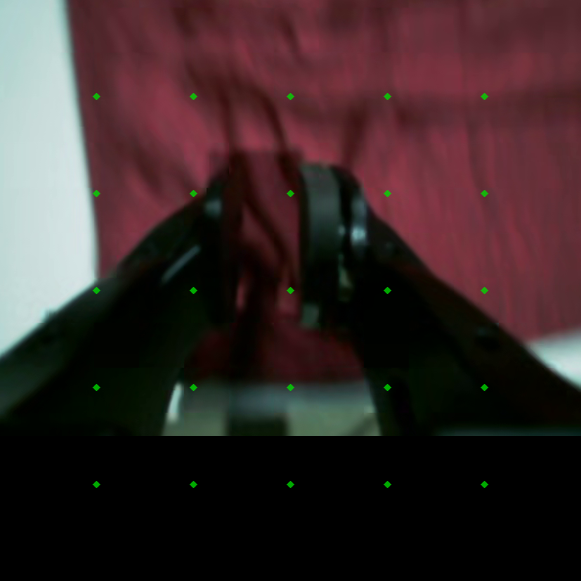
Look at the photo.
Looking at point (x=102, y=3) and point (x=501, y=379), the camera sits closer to point (x=501, y=379).
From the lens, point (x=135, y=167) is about 6 in away.
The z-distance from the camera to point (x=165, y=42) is 6 in.
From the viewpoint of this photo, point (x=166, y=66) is 6 in away.
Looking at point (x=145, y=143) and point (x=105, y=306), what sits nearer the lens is point (x=105, y=306).
